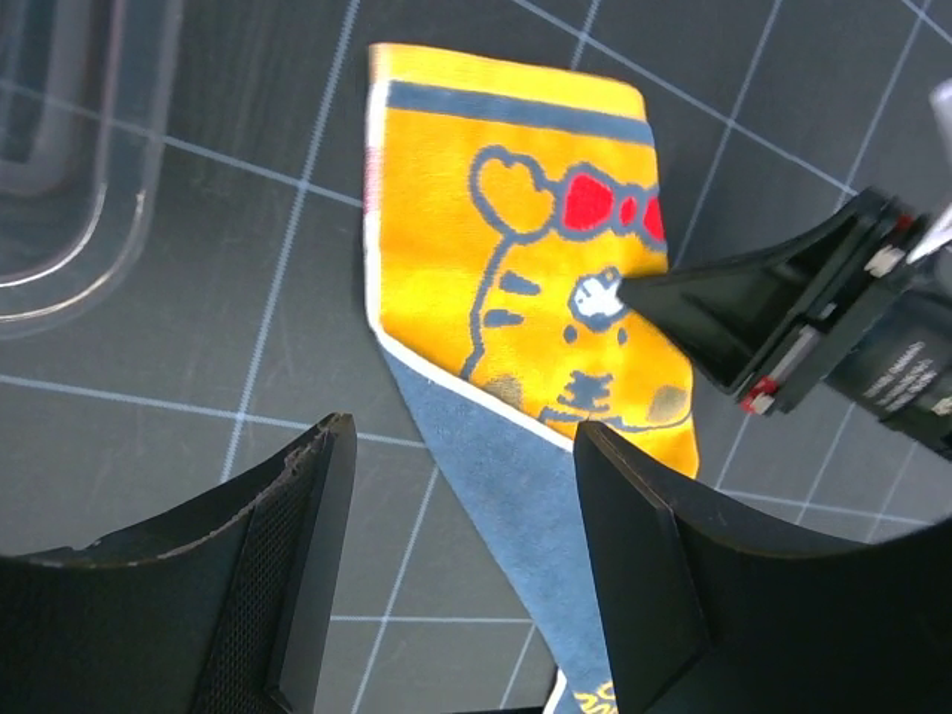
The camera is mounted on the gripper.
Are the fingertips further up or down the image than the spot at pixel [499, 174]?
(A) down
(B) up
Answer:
A
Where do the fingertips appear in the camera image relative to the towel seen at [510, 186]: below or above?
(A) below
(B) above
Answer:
A
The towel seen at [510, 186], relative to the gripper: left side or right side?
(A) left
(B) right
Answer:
B
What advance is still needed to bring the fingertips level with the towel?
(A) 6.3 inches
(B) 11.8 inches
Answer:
A
